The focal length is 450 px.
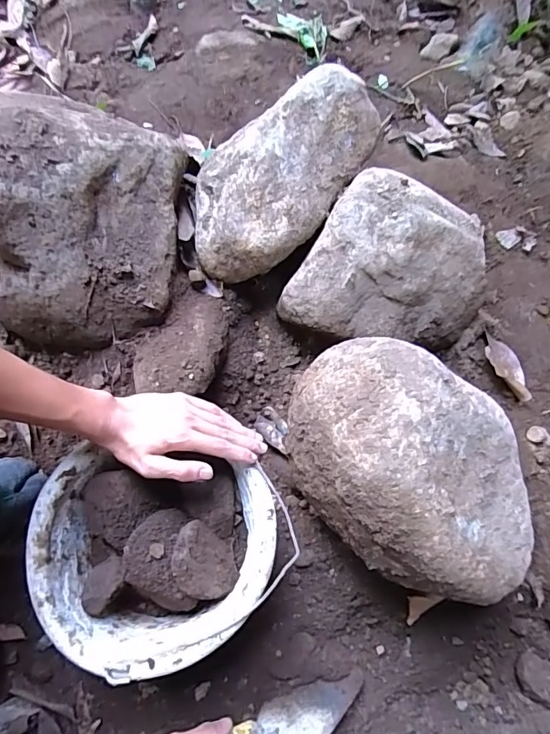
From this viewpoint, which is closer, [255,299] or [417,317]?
[417,317]

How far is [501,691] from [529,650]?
59 millimetres

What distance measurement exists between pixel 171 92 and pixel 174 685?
936 millimetres

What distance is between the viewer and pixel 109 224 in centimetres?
55.8

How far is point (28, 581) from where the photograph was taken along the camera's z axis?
0.428 m

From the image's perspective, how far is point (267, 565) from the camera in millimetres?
449

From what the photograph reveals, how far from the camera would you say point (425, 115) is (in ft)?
2.539

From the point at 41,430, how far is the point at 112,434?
24.8cm

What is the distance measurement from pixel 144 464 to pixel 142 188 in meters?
0.346

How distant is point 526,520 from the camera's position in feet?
1.552

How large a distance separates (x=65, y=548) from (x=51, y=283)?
12.25 inches

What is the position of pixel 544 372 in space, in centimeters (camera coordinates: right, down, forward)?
(36.6, 0.7, 61.4)

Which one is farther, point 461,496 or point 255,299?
point 255,299

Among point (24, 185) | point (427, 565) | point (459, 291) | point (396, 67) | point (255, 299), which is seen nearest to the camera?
point (427, 565)

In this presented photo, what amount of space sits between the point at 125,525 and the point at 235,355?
268 mm

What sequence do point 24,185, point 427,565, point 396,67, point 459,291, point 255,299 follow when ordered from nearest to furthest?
point 427,565, point 24,185, point 459,291, point 255,299, point 396,67

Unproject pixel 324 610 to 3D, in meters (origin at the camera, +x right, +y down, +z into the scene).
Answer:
(0.062, 0.308, 0.571)

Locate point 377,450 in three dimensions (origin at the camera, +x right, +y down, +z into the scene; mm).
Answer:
(92, 75, 406)

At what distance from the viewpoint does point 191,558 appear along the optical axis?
455 millimetres

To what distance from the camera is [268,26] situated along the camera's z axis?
0.843 meters

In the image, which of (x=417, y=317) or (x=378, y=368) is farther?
(x=417, y=317)

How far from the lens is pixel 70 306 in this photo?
1.875 feet

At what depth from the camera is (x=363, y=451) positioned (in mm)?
412
